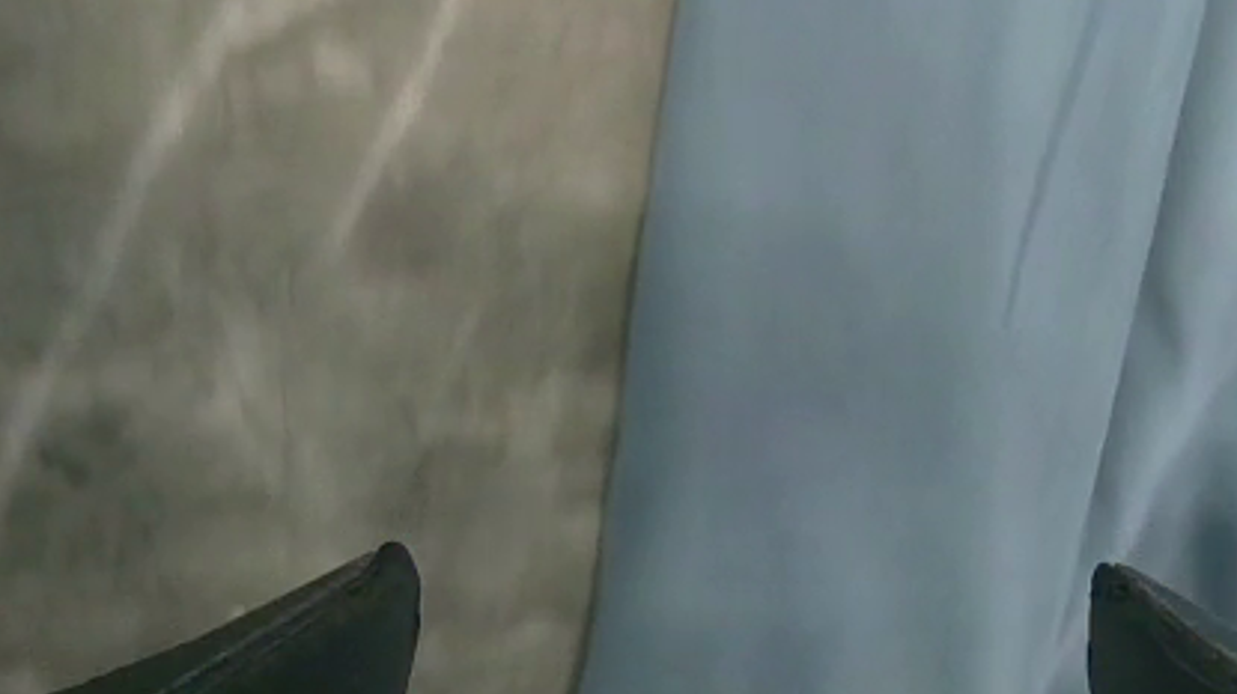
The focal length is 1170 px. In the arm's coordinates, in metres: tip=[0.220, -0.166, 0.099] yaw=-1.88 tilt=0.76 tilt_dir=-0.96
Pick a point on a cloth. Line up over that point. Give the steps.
Cloth: pixel (1113, 72)
Spot straight below the gripper: (536, 416)
Gap right in the image ≈ 0.136 m
Gap up in the image ≈ 0.064 m
Image right, in the arm's axes = (cos(yaw), sin(yaw)) = (cos(-1.88), sin(-1.88)) = (-0.304, -0.953)
Image up, in the arm's axes = (-sin(yaw), cos(yaw)) = (0.953, -0.304)
Move = gap right × image right + gap up × image up = 0.136 × (-0.304, -0.953) + 0.064 × (0.953, -0.304) = (0.020, -0.149) m
Target = tip + move = (0.220, -0.166) + (0.020, -0.149) = (0.240, -0.315) m
Length of the move = √(0.020² + (-0.149)²) = 0.150 m
Lined up to begin with (within 0.02 m)? 0.150 ≥ 0.02, so no
